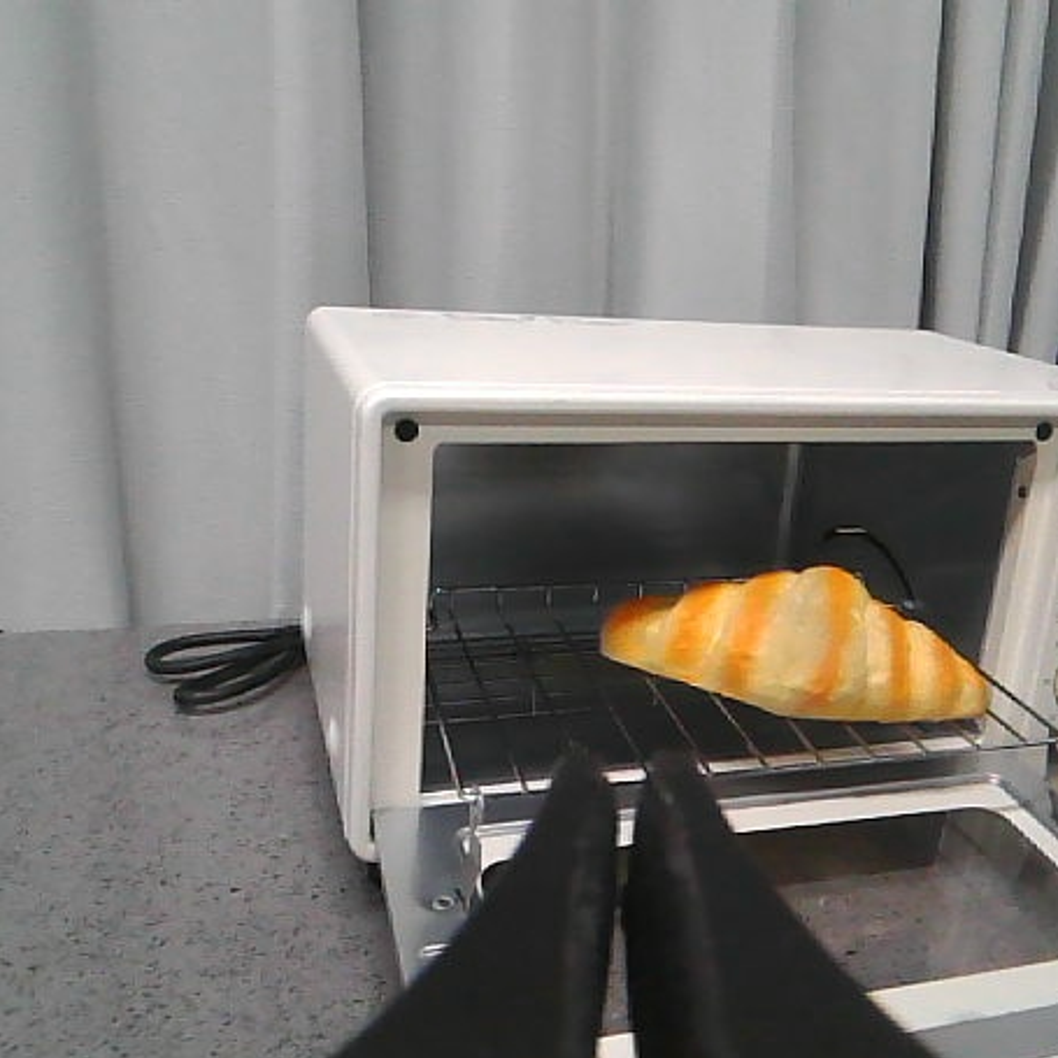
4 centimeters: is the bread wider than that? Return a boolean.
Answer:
True
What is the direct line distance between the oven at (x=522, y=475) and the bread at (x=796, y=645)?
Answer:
21.2 centimeters.
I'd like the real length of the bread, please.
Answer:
13.9 centimeters.
